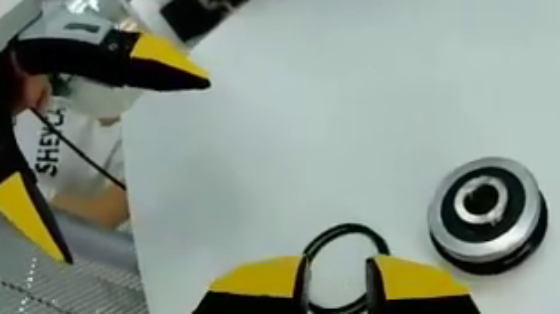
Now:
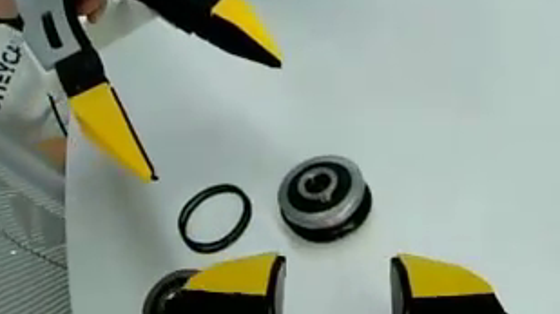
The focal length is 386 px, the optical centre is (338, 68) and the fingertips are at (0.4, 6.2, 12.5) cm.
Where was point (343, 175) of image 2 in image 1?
[512, 183]
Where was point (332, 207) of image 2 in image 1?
[505, 230]
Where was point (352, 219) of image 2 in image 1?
[530, 240]
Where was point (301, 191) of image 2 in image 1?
[461, 213]
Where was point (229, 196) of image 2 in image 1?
[358, 238]
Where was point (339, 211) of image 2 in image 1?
[514, 233]
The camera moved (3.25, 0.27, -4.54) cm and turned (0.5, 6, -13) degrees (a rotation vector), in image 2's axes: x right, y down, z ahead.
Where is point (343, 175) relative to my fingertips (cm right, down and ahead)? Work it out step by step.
Match in image 1: (512, 183)
Lens distortion: too large to triangulate
Depth by eye ≈ 17.1 cm
Right of the camera = (x - centre x) * depth / focal length = (343 - 338) * 17.1 / 386 = 0.2 cm
Down from the camera = (y - centre y) * depth / focal length = (175 - 68) * 17.1 / 386 = 4.7 cm
Offset = (right, down, depth) - fingertips = (0.2, 4.7, 17.1) - (0.4, 6.2, 12.5) = (-0.2, -1.5, 4.6) cm
Is that point where the fingertips would close? no
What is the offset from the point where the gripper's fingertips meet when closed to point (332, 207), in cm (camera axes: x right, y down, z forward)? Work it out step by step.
Match in image 1: (505, 230)
Lens distortion: too large to triangulate
Depth by eye ≈ 16.1 cm
Right of the camera ≈ -0.3 cm
Down from the camera ≈ 6.1 cm
Offset = (right, down, depth) - fingertips = (-0.3, 6.1, 16.1) - (0.4, 6.2, 12.5) = (-0.7, -0.1, 3.6) cm
Is that point where the fingertips would close? no
